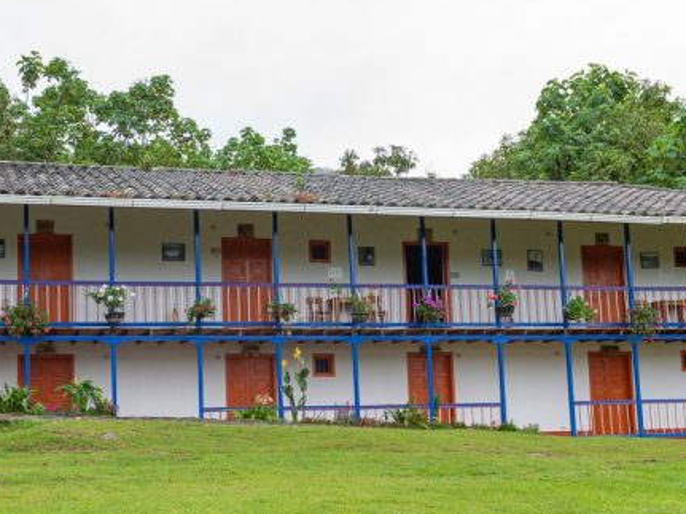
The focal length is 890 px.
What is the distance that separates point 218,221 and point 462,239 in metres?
5.20

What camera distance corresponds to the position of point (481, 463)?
10437mm

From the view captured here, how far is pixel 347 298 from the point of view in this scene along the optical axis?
17062 millimetres

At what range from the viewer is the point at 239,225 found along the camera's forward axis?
58.5 feet

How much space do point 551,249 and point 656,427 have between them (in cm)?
423

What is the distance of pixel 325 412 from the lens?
16.8 metres

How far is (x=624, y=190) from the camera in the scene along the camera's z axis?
21.9m

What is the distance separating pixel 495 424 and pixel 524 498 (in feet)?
32.7

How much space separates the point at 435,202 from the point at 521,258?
298cm

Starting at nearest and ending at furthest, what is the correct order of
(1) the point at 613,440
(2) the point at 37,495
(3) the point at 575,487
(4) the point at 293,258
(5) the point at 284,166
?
(2) the point at 37,495, (3) the point at 575,487, (1) the point at 613,440, (4) the point at 293,258, (5) the point at 284,166

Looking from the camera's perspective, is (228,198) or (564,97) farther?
(564,97)

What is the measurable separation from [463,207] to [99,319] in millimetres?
7094

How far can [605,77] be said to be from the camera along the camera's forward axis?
1359 inches

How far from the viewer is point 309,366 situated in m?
17.2

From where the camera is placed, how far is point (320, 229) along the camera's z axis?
1818cm

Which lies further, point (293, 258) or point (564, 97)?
point (564, 97)

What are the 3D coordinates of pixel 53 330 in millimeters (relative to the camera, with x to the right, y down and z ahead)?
(-4992, 1259, 14859)

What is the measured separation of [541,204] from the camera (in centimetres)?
1884

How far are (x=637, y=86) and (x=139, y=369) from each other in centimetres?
2823

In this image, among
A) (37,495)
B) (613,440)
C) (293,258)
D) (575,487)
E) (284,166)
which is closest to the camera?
(37,495)

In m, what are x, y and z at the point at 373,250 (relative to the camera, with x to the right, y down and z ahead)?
(0.57, -0.10, 18.60)

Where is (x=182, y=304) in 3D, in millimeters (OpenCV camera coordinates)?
(-3054, 910, 16586)
